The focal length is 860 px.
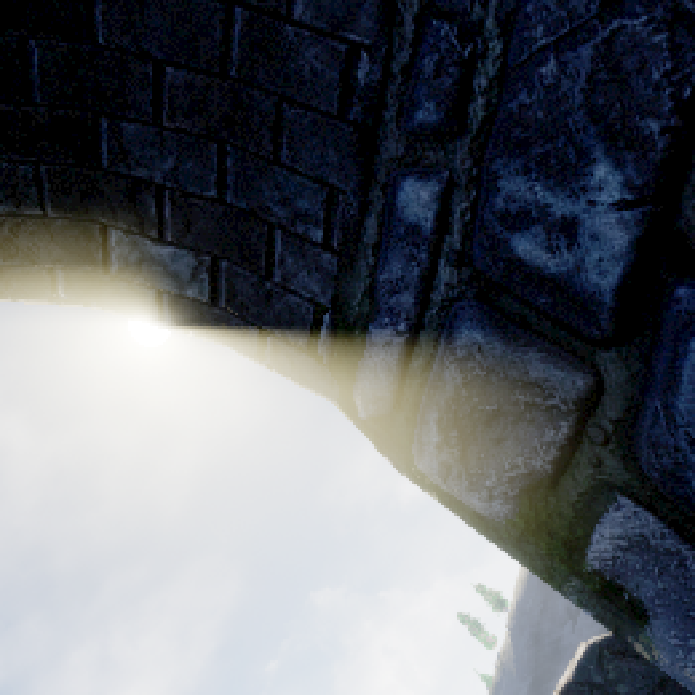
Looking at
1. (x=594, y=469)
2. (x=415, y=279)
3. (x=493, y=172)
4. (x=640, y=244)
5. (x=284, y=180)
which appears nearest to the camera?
(x=640, y=244)

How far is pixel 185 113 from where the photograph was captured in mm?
2103

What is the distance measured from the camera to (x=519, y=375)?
1.86 m

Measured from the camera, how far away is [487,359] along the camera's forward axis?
6.24 ft

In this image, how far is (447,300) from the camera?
1912 millimetres

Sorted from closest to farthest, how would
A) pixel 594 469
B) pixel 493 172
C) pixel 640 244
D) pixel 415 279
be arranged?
pixel 640 244 < pixel 493 172 < pixel 594 469 < pixel 415 279

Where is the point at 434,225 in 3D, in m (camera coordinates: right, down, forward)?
(0.19, -0.26, 1.85)

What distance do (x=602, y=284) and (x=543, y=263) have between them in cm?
13

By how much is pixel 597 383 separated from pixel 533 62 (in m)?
0.63

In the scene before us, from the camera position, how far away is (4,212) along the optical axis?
2354 millimetres

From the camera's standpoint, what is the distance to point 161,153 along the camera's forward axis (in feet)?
7.19

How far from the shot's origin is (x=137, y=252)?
94.7 inches

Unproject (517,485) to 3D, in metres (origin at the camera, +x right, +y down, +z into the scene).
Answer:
(0.39, 0.32, 2.00)

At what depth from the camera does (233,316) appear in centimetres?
243

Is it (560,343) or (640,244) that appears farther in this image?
(560,343)

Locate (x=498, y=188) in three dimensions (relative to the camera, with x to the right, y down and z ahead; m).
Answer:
(0.30, -0.32, 1.70)

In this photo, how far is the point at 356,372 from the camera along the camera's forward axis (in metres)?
2.23

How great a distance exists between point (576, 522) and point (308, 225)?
0.93m

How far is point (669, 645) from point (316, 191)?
129 cm

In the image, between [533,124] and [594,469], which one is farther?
[594,469]

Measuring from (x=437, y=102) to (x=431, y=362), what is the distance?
0.61 m

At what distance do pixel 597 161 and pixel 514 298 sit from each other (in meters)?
0.35
